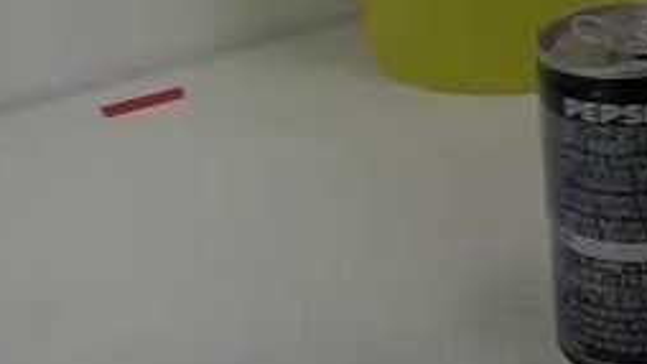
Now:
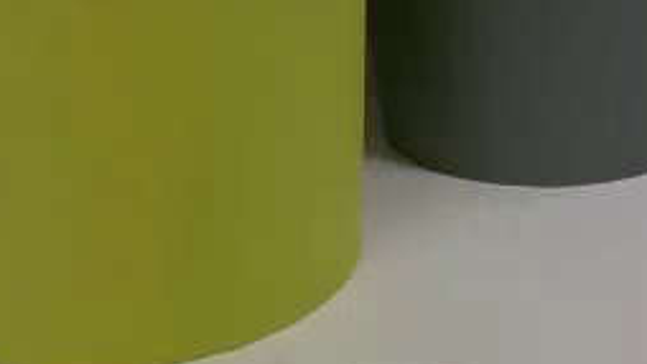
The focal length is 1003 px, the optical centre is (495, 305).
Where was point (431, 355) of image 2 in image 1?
out of view
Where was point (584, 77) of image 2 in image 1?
out of view
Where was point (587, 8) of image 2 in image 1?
out of view
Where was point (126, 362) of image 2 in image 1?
[504, 87]
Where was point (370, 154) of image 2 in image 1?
out of view
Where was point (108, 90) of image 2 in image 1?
out of view
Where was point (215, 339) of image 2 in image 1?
hidden
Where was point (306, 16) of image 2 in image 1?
out of view
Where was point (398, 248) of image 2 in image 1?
out of view
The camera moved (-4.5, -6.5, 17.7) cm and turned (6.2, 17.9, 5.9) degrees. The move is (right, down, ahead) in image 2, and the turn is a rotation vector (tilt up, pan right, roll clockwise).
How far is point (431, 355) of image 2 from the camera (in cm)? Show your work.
Match in image 1: out of view, so can't triangulate
Depth by eye: about 32.0 cm
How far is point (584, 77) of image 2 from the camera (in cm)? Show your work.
Match in image 1: out of view, so can't triangulate
Depth by eye: about 40.7 cm
